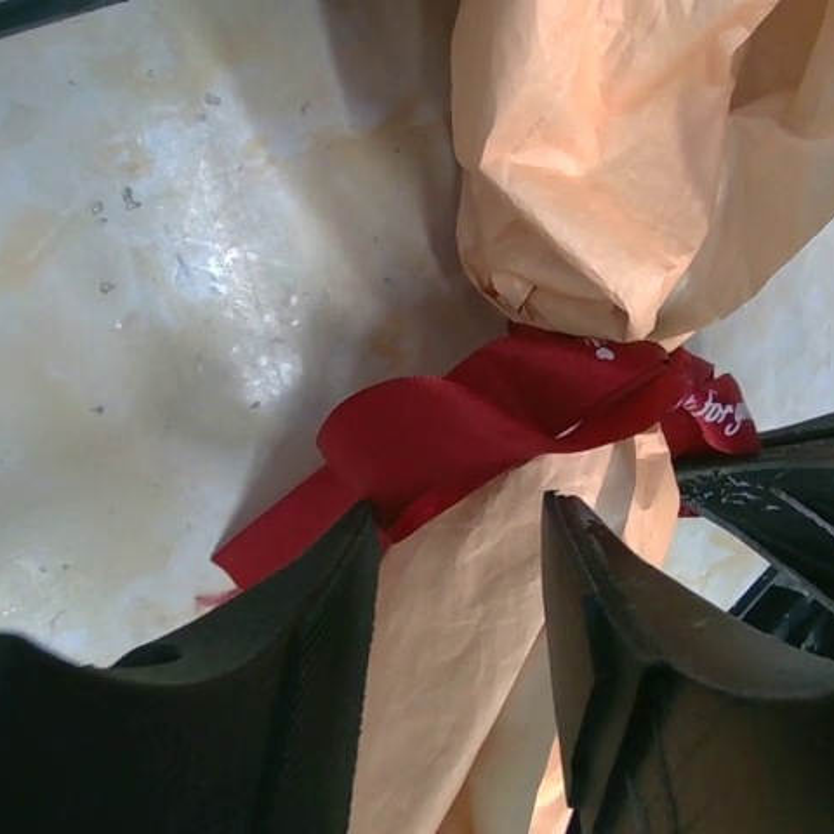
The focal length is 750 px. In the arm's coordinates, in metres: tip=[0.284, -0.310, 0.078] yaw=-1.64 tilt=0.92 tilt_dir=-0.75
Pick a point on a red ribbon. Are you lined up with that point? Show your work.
Red ribbon: pixel (549, 391)
Spot straight below the gripper: (424, 497)
Gap right in the image ≈ 0.030 m
Gap up in the image ≈ 0.020 m
Image right, in the arm's axes = (cos(yaw), sin(yaw)) = (cos(-1.64), sin(-1.64)) = (-0.069, -0.998)
Image up, in the arm's axes = (-sin(yaw), cos(yaw)) = (0.998, -0.069)
Move = gap right × image right + gap up × image up = 0.030 × (-0.069, -0.998) + 0.020 × (0.998, -0.069) = (0.018, -0.031) m
Target = tip + move = (0.284, -0.310) + (0.018, -0.031) = (0.302, -0.341) m
Length of the move = √(0.018² + (-0.031)²) = 0.036 m
Lined up (within 0.02 m)? 0.036 ≥ 0.02, so no
